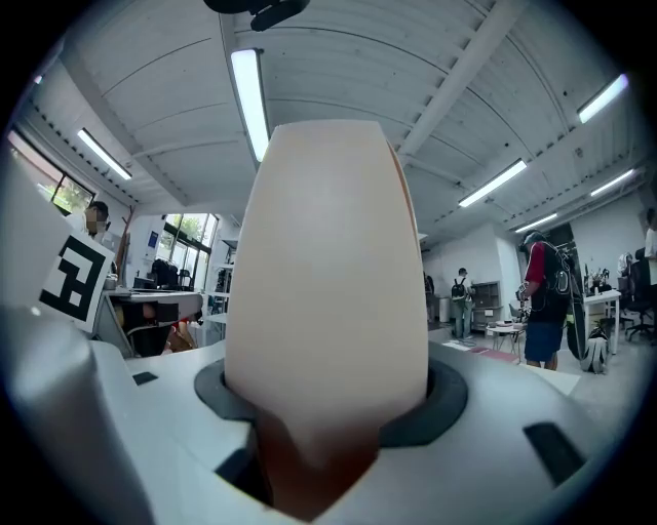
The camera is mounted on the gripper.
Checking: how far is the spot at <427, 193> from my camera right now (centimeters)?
That's 245.2 cm.
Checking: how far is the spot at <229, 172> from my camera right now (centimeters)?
That's 211.5 cm.
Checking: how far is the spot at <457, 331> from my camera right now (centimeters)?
That's 287.8 cm.
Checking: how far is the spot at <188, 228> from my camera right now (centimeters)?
That's 550.1 cm.
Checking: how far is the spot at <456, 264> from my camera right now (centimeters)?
That's 382.4 cm.
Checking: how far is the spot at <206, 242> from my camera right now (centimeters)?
That's 679.7 cm.
